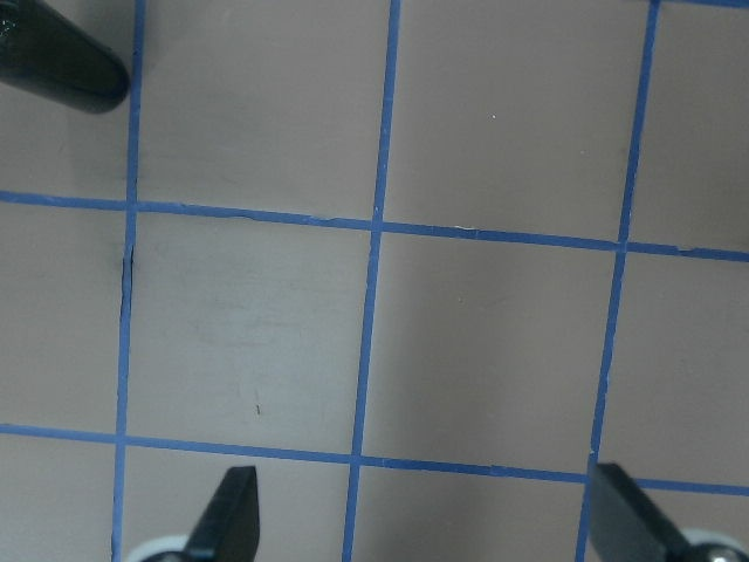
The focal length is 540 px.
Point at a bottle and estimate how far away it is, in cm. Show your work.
Pixel: (60, 64)
Endpoints: (45, 97), (72, 24)
Apparent size = √((72 − 45)² + (97 − 24)²) = 78 px
Physical size ≈ 6.1 cm
Distance from the camera = focal length × physical size / apparent size = 540 × 6.1 / 78 = 42.2 cm
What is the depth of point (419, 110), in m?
0.52
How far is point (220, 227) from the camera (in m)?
0.53
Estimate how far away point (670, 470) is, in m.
0.55
